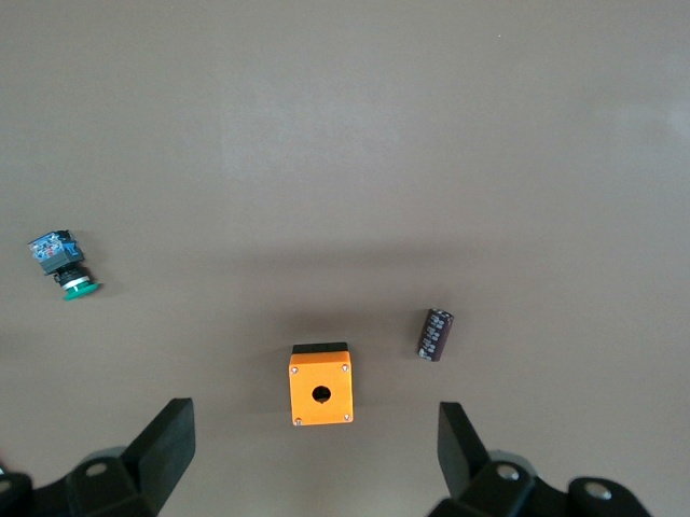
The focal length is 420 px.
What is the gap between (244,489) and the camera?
57.8cm

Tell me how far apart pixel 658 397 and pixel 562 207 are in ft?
1.051

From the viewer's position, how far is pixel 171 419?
0.132 meters

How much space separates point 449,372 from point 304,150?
34.5cm

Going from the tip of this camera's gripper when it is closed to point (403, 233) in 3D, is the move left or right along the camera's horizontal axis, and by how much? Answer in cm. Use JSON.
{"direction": "right", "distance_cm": 8.1}

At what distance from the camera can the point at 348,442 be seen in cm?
57.3

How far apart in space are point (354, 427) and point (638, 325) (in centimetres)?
41.4

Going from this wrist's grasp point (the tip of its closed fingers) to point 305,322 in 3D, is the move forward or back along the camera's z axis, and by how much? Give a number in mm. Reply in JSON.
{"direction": "forward", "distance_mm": 372}

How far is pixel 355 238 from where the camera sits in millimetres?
519

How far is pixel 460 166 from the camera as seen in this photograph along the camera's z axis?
20.05 inches

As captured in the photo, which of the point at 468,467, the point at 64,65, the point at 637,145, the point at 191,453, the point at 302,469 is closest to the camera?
the point at 468,467

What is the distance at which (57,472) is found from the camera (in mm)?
556

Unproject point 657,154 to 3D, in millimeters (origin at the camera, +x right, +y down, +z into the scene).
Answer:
(391, -134, 522)

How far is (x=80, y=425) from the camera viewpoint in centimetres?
54.5

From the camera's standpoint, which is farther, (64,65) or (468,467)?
(64,65)

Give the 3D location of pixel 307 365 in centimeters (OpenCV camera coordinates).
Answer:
(-4.6, 12.2, 48.3)

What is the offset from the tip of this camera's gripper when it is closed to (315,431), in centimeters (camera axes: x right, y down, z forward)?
(-3.3, 17.4, 40.3)

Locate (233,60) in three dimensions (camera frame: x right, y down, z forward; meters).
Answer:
(-0.130, -0.227, 0.471)

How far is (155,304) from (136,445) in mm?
439

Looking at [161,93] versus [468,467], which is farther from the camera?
[161,93]

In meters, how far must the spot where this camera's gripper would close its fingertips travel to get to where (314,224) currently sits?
0.365

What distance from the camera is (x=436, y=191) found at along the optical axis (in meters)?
0.513

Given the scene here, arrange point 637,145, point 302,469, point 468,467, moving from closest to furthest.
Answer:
point 468,467
point 637,145
point 302,469

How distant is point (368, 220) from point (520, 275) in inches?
8.36

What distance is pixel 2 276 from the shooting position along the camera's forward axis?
50.1 cm

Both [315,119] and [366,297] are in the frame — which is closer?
[315,119]

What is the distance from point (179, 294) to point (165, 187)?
131 mm
